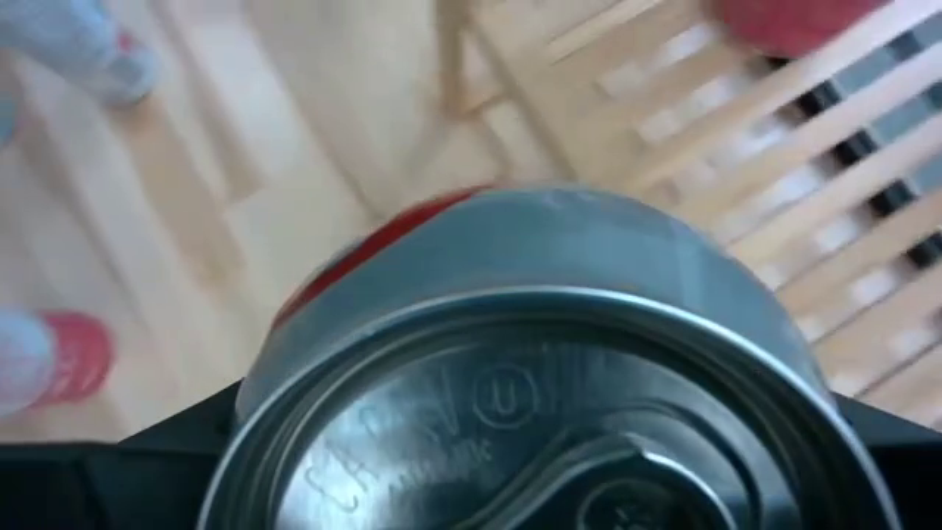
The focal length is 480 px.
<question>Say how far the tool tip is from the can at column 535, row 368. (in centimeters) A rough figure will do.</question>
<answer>6 centimeters</answer>
